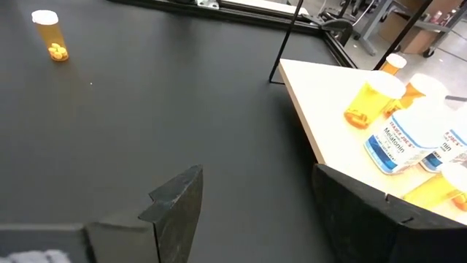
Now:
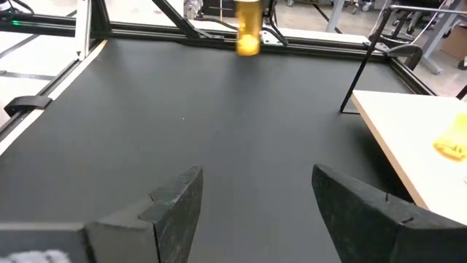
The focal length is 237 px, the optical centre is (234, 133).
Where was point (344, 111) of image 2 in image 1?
[272, 81]
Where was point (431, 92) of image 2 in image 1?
[354, 65]
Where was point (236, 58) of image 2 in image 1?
[166, 20]
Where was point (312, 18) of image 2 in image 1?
out of view
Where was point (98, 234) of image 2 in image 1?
on the gripper
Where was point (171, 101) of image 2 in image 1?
[78, 62]
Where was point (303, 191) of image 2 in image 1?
[219, 160]
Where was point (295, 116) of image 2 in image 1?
[222, 84]
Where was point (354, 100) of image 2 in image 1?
[280, 69]
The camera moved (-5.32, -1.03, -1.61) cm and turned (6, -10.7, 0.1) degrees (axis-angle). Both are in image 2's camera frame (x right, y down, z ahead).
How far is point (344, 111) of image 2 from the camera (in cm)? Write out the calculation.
Match in image 1: (272, 81)
Lens distortion: small
With the camera's turn undone = (272, 81) rotated by (-6, 10.7, -0.1) degrees = (318, 105)
Disparity in x = 318 - 344 = -26 px
Pixels from centre = 318 - 234 = 84 px
Depth = (focal length * move right - pixels from centre * move ahead) / disparity = (237 * (-5.32) - 84 * (-1.61)) / (-26) = (-1260.84 - (-135.24)) / (-26) = -1125.6 / (-26) = 43.3 cm
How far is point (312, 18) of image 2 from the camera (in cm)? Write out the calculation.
Match in image 1: out of view, so can't triangulate
Depth: about 325.8 cm
